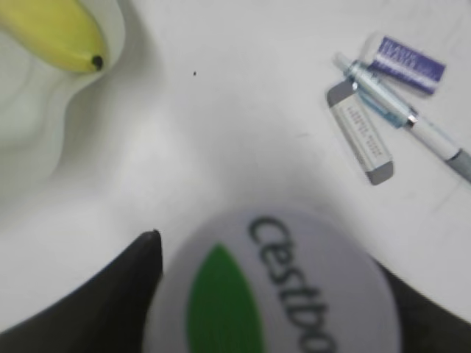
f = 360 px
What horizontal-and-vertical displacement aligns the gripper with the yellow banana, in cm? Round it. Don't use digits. Left: eight centimetres; up: seven centimetres.
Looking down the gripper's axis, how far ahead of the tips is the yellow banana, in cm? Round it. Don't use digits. Eight centimetres.
